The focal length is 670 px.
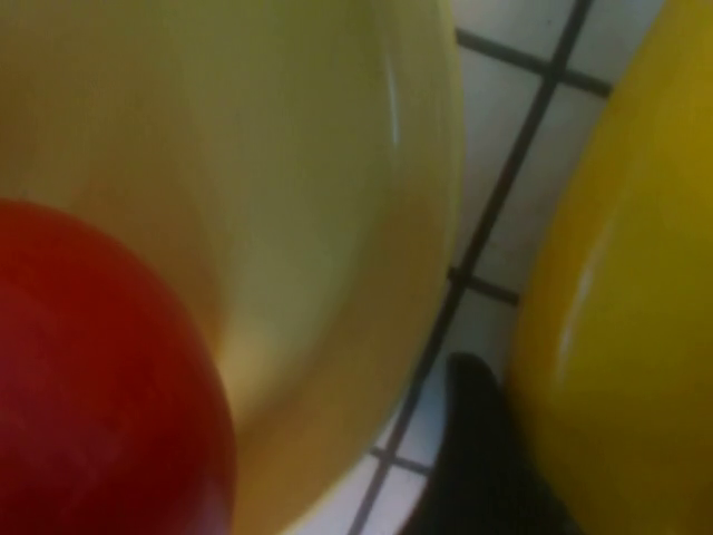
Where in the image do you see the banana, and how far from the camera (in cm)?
[624,279], 9.4 cm

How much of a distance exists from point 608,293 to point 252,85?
0.070 metres

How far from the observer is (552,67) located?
0.117m

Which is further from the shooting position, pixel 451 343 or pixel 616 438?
pixel 451 343

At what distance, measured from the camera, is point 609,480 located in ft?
0.331

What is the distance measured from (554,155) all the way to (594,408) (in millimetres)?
46

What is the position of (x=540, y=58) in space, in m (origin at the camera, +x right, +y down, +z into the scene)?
(0.032, -0.038, 0.117)

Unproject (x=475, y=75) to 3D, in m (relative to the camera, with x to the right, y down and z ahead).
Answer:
(0.022, -0.037, 0.122)

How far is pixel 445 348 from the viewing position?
13.2cm

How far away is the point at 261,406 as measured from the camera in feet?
0.441

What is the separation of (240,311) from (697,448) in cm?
8.2

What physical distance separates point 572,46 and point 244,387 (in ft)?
0.286

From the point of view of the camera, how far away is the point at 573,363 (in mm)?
98

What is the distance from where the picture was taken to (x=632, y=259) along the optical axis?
0.306 feet

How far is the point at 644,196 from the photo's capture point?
0.300 feet

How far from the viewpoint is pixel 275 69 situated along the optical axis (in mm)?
120

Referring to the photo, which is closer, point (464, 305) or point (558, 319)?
point (558, 319)
